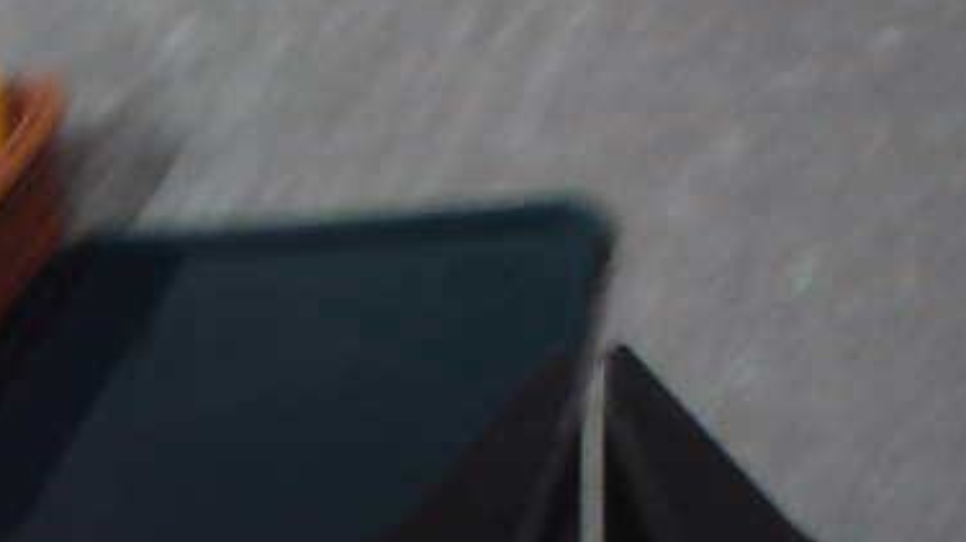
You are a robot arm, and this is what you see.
Query: Determine the left-right offset of the dark flat tray seen at <258, 396> from the fingertips.
Result: left by 12.2 centimetres
Query: Would a 14 centimetres advance of the TCP along its approach vector fall short of the dark flat tray seen at <258, 396>?
Result: yep
Query: Measure how far the dark flat tray seen at <258, 396> sits above or below the gripper's centerline in the wrist view.
Result: down by 18.4 centimetres
